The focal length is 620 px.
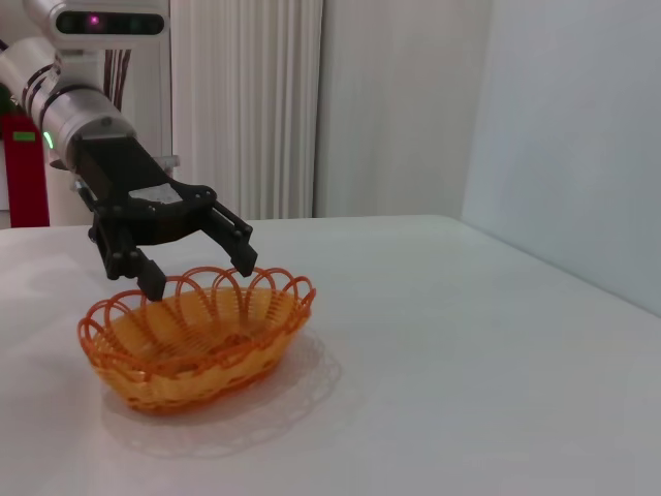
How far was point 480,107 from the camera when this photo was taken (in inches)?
33.00

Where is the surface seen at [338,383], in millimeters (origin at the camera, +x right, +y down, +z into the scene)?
(1, 91, 423)

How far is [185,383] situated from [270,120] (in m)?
1.536

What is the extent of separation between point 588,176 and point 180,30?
134.4 centimetres

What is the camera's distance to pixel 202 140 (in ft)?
5.937

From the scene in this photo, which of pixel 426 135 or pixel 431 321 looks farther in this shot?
pixel 426 135

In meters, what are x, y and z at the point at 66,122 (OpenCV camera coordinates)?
(-0.199, -0.093, 0.464)

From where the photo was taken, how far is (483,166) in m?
0.837

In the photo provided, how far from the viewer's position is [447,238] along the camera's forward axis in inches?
31.33

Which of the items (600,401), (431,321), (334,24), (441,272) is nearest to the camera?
(600,401)

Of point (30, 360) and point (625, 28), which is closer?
point (30, 360)

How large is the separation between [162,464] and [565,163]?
1.768ft

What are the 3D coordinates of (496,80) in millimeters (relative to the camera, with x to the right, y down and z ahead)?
(204, -217, 807)

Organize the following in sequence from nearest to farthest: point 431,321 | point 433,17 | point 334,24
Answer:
point 431,321 → point 433,17 → point 334,24

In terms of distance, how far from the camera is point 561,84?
2.282 ft

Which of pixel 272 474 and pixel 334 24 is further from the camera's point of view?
pixel 334 24

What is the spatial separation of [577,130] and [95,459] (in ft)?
1.857

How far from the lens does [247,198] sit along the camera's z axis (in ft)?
6.184

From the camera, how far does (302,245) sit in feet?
2.386

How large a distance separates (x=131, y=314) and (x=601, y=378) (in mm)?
334

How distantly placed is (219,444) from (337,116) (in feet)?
4.629

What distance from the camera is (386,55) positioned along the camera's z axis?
54.04 inches

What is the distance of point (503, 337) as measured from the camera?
513 millimetres
